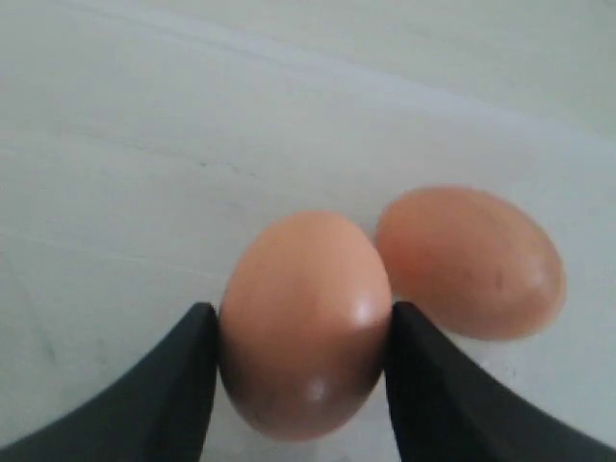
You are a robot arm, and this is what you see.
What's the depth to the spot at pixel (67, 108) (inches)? Around 6.9 inches.
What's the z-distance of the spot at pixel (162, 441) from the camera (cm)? Around 7.7 centimetres.
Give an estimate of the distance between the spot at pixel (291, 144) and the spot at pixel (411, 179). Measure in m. Around 0.052 metres.
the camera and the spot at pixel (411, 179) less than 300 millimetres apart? Yes.
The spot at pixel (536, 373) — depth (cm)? Around 17.6 centimetres.
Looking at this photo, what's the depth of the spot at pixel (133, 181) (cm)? Around 16.9 centimetres.
